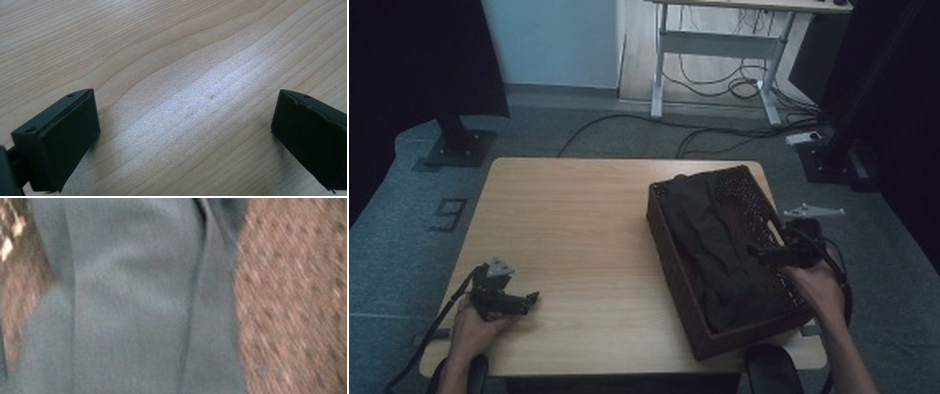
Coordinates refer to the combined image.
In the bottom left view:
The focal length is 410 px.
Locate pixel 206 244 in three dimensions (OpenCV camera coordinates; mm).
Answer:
(19, -30, 236)

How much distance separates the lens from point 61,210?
0.787ft

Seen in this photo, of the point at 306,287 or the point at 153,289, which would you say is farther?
the point at 306,287

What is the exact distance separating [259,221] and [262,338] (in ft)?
0.330

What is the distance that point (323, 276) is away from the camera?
0.300 m

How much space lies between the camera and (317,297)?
29.2 cm

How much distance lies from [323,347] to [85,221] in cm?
17.3

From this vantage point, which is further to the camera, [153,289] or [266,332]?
[266,332]

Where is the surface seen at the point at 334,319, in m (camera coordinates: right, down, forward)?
(0.110, 0.016, 0.283)

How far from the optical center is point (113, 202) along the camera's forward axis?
0.221 m

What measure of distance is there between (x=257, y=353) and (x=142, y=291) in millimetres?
100

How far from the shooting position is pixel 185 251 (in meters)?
0.227

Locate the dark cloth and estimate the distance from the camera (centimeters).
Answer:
[136, 300], 21.4 centimeters

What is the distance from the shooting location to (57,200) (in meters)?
0.240

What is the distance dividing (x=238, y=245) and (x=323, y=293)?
0.070m

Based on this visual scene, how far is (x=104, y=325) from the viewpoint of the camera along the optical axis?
0.688 ft

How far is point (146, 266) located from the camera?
0.220m
